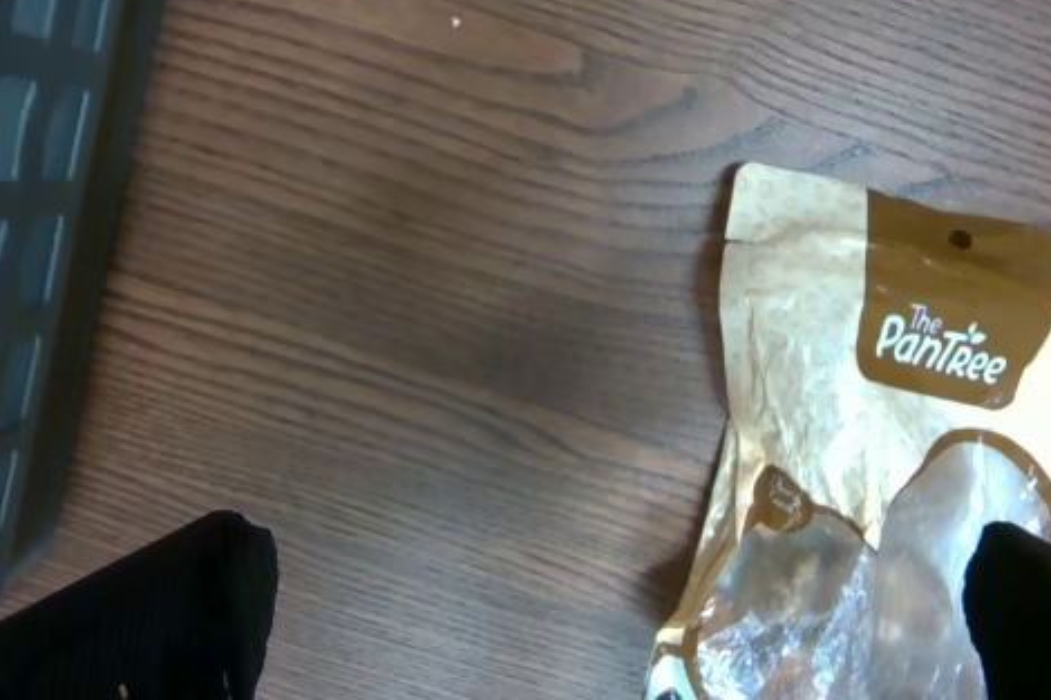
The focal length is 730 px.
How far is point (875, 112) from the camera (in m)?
0.25
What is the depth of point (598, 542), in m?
0.27
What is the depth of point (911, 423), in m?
0.23
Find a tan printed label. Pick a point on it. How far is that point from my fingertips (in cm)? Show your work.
Where the fingertips would meet: at (604, 556), depth ≈ 9.5 cm
Tan printed label: at (962, 294), depth ≈ 22.9 cm
Forward = object depth - fingertip depth = 22.9 - 9.5 = 13.4 cm
Right of the fingertips ≈ 11.2 cm
Down from the fingertips ≈ -3.6 cm
Distance = √(forward² + right² + down²) = √(13.4² + 11.2² + (-3.6)²) = 17.8 cm
